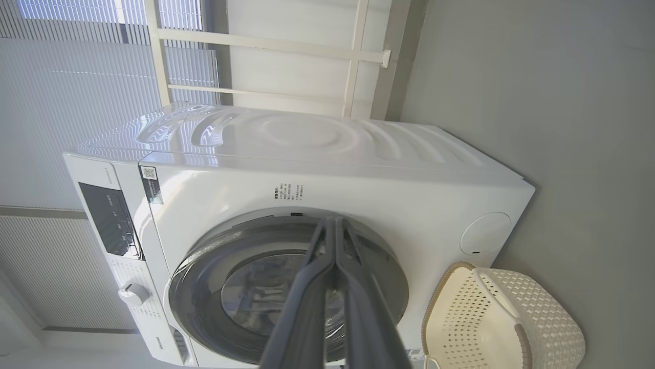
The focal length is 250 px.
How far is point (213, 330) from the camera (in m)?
0.487
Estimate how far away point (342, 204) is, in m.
0.427
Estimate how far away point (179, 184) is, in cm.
38.3
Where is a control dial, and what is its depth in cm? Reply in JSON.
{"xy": [133, 293], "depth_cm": 47.1}
